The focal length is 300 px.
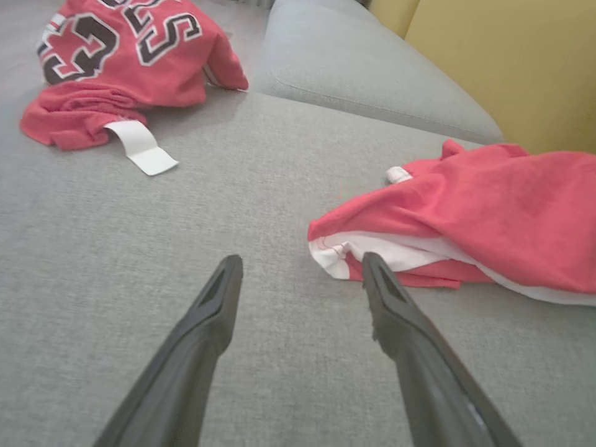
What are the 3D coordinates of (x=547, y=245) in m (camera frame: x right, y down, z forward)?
(0.168, 0.015, 0.197)

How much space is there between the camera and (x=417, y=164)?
11.80 inches

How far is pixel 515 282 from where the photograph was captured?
0.185 m

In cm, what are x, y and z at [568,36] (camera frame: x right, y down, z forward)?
(55.6, -38.6, 60.0)

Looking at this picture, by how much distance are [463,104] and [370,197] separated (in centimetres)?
64.5

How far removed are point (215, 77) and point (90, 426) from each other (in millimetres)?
355

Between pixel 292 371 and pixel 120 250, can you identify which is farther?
pixel 120 250

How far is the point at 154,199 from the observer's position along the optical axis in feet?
0.658

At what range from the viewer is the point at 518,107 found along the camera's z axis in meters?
0.694

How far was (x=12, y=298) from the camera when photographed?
0.458ft

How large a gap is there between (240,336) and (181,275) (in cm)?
4.7

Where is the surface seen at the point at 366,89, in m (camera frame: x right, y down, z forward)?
(0.134, -0.262, 0.600)

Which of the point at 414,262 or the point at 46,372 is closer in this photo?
the point at 46,372

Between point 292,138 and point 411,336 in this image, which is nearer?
point 411,336

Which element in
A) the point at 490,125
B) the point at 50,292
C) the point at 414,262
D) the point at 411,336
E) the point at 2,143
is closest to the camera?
the point at 411,336

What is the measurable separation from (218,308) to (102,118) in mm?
214

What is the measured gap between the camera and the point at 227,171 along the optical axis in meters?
0.236

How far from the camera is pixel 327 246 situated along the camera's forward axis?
0.598 ft

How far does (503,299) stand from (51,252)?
278mm

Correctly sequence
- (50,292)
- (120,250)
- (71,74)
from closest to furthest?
1. (50,292)
2. (120,250)
3. (71,74)

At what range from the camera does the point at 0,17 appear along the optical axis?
1430mm

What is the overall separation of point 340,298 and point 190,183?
5.20 inches

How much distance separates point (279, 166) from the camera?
258 millimetres
